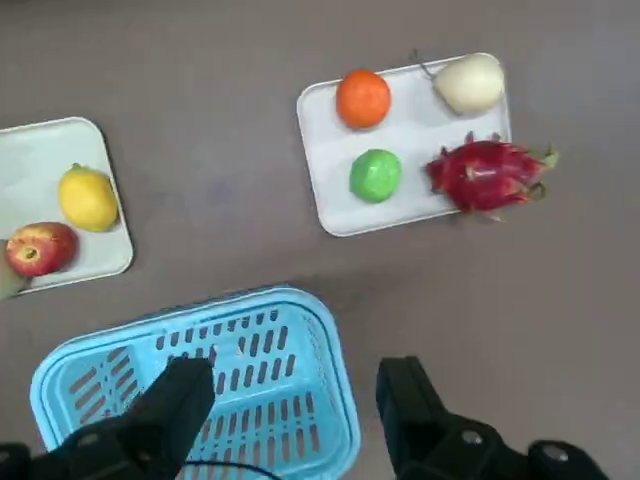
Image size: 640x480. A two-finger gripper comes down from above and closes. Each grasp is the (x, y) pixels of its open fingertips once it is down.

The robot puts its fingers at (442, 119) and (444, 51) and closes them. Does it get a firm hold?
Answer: No

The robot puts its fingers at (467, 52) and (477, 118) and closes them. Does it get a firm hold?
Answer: Yes

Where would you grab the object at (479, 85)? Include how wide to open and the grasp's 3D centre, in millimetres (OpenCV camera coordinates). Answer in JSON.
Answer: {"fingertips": [[470, 50], [470, 118]], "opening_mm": 89, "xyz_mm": [203, -218, 527]}

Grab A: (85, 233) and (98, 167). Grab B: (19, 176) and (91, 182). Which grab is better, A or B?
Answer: A

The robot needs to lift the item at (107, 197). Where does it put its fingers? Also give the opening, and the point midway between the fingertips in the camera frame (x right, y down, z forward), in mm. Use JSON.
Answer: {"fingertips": [[56, 200], [126, 197]], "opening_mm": 90, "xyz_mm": [-307, -60, 510]}

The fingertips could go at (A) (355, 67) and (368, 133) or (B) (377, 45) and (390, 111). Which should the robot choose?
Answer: A

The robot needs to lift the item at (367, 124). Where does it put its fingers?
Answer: [[337, 77], [386, 124]]

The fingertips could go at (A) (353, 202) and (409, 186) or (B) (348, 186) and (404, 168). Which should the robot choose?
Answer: B

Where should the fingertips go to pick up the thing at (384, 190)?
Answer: [[370, 143], [379, 208]]

